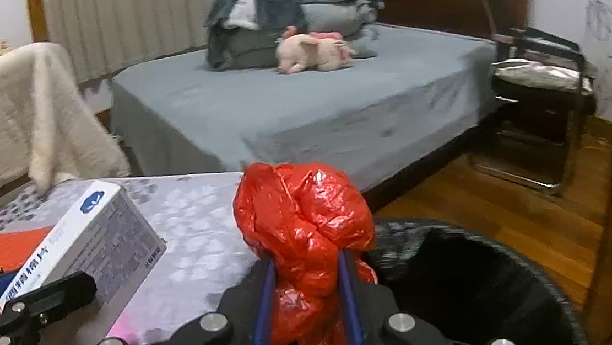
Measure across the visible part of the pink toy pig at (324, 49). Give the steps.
Physical size ≈ 29.0 cm
Edges: (277, 49), (350, 49)
Size in pixels = 350 - 277 = 73 px
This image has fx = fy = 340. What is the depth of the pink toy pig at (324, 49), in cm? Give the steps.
Depth = focal length * physical size / size in pixels = 340 * 29.0 / 73 = 135.1 cm
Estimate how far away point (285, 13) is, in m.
1.364
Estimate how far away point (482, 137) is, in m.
1.661
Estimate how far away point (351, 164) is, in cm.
101.6
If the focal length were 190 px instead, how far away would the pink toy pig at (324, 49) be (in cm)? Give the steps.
Depth = focal length * physical size / size in pixels = 190 * 29.0 / 73 = 75.5 cm
